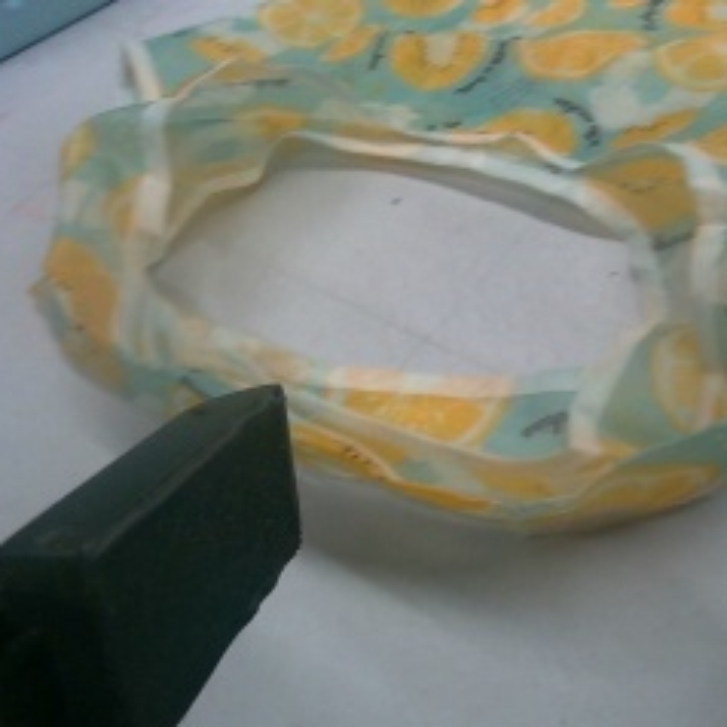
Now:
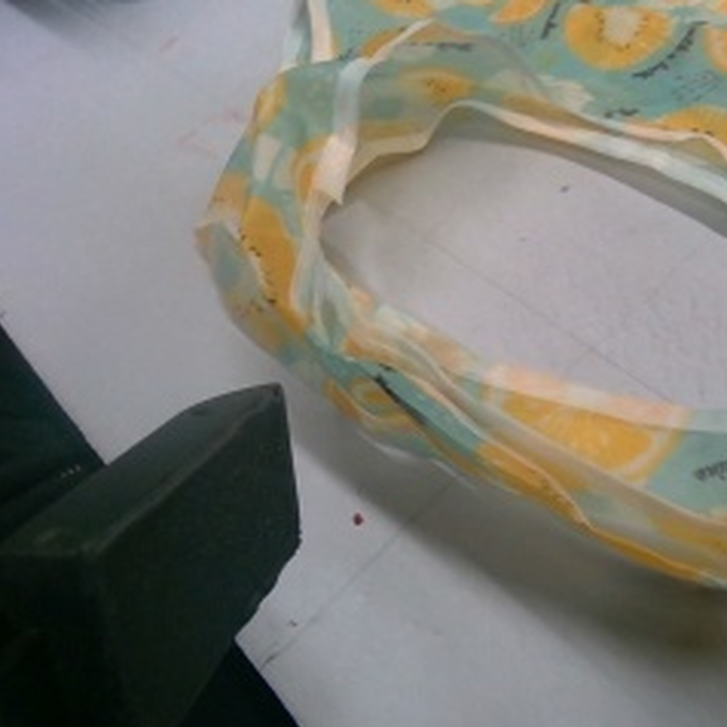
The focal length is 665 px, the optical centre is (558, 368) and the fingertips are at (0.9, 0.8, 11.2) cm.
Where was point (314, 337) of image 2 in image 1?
[145, 366]
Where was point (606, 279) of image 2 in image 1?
[437, 276]
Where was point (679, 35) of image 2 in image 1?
[493, 49]
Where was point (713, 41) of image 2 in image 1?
[523, 51]
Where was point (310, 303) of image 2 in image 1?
[138, 336]
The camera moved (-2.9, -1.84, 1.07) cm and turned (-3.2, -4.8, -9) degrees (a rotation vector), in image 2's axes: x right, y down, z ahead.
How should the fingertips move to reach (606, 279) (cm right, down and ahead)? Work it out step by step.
Match in image 1: (437, 276)
Lens distortion: small
With the camera's turn undone = (437, 276) rotated by (3.2, 4.8, 9) degrees = (511, 226)
Shift in x = 511 - 606 = -95 px
Pixels from centre = 511 - 558 = -47 px
Depth = (focal length · move right - pixels from centre · move ahead) / shift = (665 · (-2.9) - (-47) · 1.07) / (-95) = (-1928.5 - (-50.29)) / (-95) = -1878.21 / (-95) = 19.8 cm
Right of the camera = (x - centre x) · depth / focal length = (606 - 558) · 19.8 / 665 = 1.4 cm
Down from the camera = (y - centre y) · depth / focal length = (279 - 368) · 19.8 / 665 = -2.6 cm
From the fingertips = (right, down, depth) - fingertips = (1.4, -2.6, 19.8) - (0.9, 0.8, 11.2) = (0.5, -3.4, 8.6) cm
Is that point where the fingertips would close? no
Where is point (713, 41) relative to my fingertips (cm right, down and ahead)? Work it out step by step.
Match in image 1: (523, 51)
Lens distortion: small
With the camera's turn undone = (523, 51) rotated by (3.2, 4.8, 9) degrees = (633, 6)
Shift in x = 633 - 713 = -80 px
Pixels from centre = 633 - 558 = 75 px
Depth = (focal length · move right - pixels from centre · move ahead) / shift = (665 · (-2.9) - 75 · 1.07) / (-80) = (-1928.5 - 80.25) / (-80) = -2008.75 / (-80) = 25.1 cm
Right of the camera = (x - centre x) · depth / focal length = (713 - 558) · 25.1 / 665 = 5.9 cm
Down from the camera = (y - centre y) · depth / focal length = (41 - 368) · 25.1 / 665 = -12.3 cm
From the fingertips = (right, down, depth) - fingertips = (5.9, -12.3, 25.1) - (0.9, 0.8, 11.2) = (5.0, -13.1, 13.9) cm
Is that point where the fingertips would close? no
